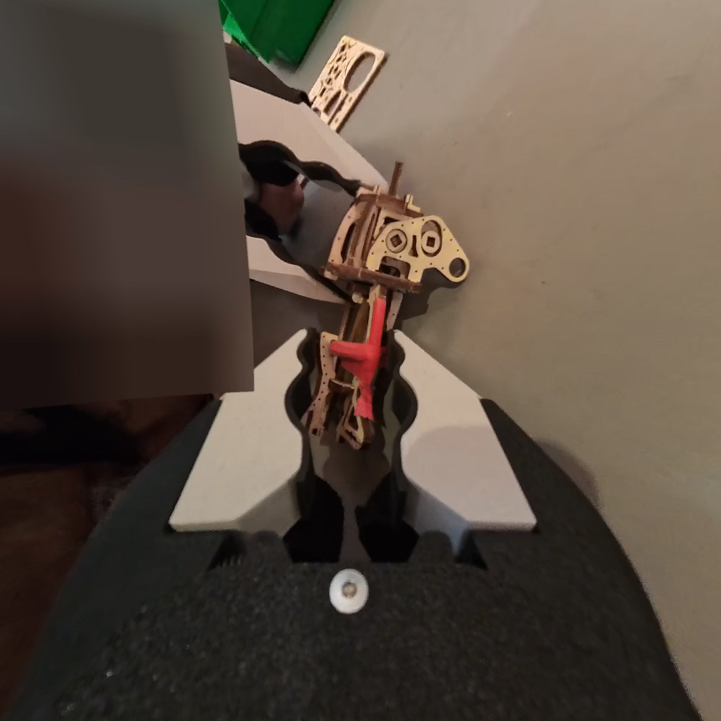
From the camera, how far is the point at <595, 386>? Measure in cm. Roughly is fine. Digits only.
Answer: 10
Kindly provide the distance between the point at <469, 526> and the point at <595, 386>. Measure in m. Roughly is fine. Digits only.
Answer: 0.07
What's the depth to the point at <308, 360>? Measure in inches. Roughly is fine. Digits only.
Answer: 5
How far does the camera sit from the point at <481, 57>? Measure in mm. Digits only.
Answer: 177
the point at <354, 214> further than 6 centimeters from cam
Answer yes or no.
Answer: yes
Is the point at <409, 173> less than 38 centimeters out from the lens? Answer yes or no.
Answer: yes
